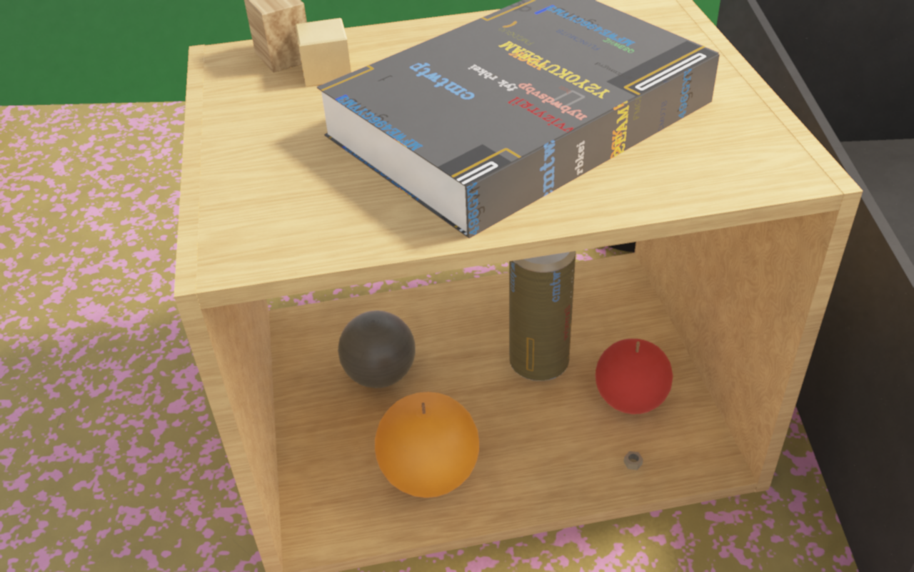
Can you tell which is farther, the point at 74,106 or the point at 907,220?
the point at 74,106

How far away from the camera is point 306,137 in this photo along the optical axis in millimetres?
594

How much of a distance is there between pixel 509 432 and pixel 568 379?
7.9cm

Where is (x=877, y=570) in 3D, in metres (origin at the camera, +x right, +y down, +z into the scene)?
(0.291, 0.197, 0.633)

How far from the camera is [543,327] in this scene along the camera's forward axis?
2.460 ft

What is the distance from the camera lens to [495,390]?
2.600ft

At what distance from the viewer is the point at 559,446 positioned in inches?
29.33

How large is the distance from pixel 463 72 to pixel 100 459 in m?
0.46

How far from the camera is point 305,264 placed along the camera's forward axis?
498 millimetres

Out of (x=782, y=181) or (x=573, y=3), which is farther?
(x=573, y=3)

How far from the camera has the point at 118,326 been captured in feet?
2.92

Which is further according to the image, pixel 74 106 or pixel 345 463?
pixel 74 106

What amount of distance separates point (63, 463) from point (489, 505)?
1.182 ft

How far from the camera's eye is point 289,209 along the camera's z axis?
0.54m

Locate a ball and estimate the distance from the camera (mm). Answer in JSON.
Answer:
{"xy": [376, 349], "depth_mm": 756}

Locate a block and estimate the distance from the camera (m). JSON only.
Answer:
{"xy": [323, 51], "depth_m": 0.627}

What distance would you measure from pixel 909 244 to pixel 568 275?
42.4cm

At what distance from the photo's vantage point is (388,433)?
0.68 m

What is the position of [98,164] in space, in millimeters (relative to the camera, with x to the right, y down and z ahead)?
(-433, -147, 1103)
